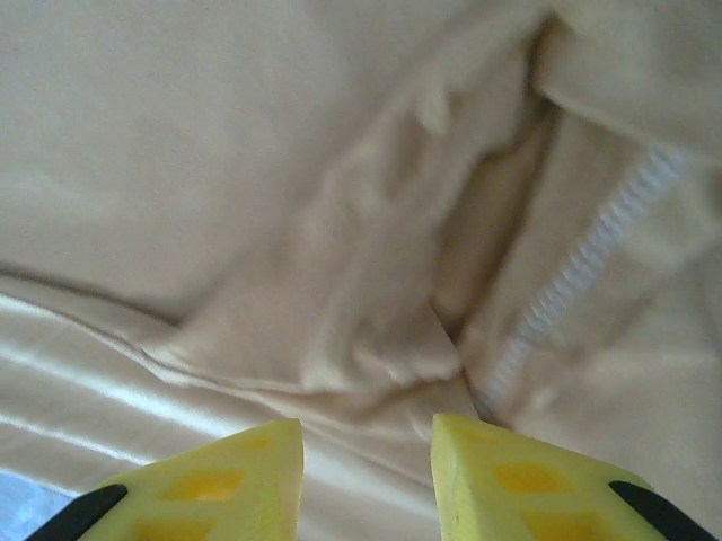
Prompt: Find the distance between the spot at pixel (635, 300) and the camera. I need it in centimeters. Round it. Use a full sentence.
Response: The spot at pixel (635, 300) lies at roughly 11 cm from the camera.

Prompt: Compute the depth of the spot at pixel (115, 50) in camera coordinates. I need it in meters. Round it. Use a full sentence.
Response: From where the picture was taken, the spot at pixel (115, 50) is about 0.12 m away.

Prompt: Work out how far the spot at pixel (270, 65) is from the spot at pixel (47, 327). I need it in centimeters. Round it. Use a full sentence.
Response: A string stretched from the spot at pixel (270, 65) to the spot at pixel (47, 327) would measure 13 cm.

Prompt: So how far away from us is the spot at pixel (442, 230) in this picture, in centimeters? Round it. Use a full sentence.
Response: In camera coordinates, the spot at pixel (442, 230) has a depth of 12 cm.

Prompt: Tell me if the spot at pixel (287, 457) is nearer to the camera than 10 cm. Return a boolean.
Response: true

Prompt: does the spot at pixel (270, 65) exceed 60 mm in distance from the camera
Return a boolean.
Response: true

